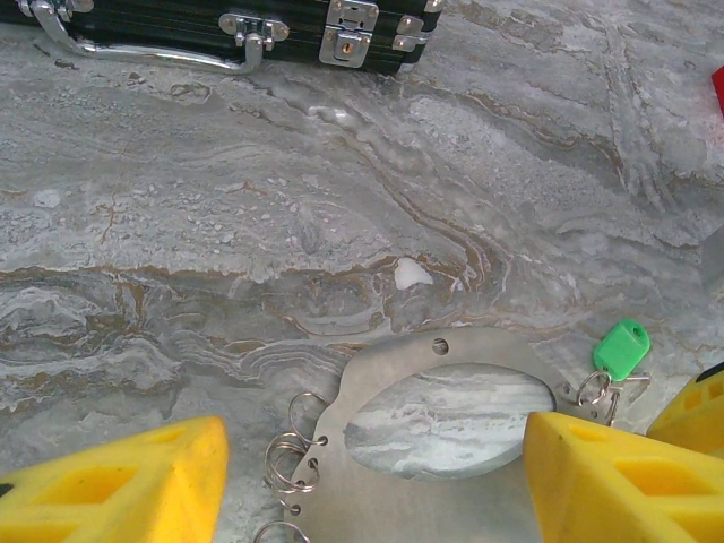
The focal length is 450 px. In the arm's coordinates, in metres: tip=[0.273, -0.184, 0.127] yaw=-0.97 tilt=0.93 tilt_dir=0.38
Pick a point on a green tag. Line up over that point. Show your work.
Green tag: pixel (623, 348)
Where the gripper would land: (299, 464)
Offset right in the image ≈ 0.181 m
Offset up in the image ≈ 0.063 m
Image right, in the arm's axes = (cos(yaw), sin(yaw)) = (cos(-0.97), sin(-0.97)) = (0.565, -0.825)
Image up, in the arm's axes = (-sin(yaw), cos(yaw)) = (0.825, 0.565)
Move = offset right · image right + offset up · image up = 0.181 · (0.565, -0.825) + 0.063 · (0.825, 0.565) = (0.154, -0.114) m
Target = tip + move = (0.273, -0.184) + (0.154, -0.114) = (0.427, -0.298) m
Length of the move = √(0.154² + (-0.114)²) = 0.192 m
Lined up before the move (within 0.02 m)? 0.192 ≥ 0.02, so no
